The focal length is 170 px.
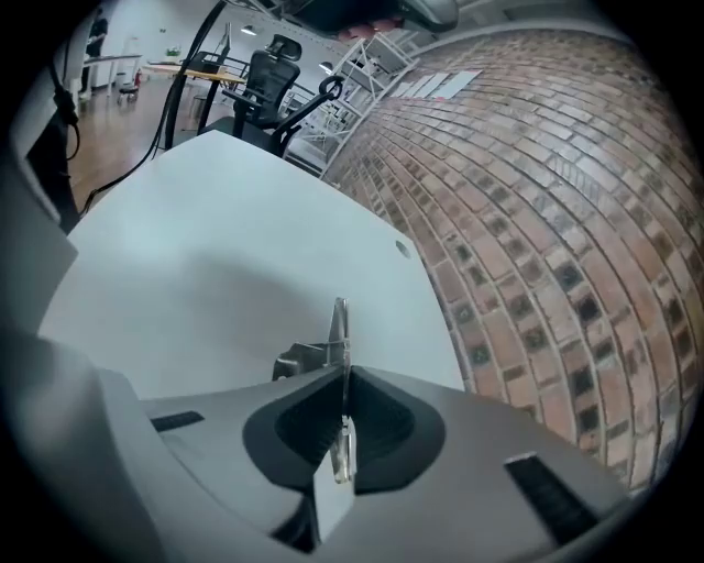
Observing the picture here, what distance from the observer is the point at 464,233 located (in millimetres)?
379

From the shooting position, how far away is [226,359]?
4.24 inches

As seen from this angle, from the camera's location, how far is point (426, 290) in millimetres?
374

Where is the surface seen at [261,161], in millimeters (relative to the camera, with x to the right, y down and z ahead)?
(-171, -223, 252)

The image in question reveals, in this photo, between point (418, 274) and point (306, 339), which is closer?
point (306, 339)

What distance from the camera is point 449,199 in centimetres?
44.1

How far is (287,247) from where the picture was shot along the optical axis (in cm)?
20.0

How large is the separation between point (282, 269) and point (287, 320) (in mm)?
59

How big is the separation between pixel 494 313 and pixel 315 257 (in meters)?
0.366

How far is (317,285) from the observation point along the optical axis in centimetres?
20.0

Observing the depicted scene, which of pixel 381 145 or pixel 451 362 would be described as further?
pixel 381 145

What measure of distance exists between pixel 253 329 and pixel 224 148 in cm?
32.4

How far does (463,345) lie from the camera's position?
0.306 meters

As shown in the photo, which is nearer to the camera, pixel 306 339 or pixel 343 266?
pixel 306 339

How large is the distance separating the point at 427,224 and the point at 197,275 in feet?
1.838

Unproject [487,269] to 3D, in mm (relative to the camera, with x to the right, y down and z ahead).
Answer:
(309, -19, 311)

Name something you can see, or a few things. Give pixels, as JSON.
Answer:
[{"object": "metal clip", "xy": [342, 327]}]

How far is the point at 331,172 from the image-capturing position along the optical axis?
1.831 meters
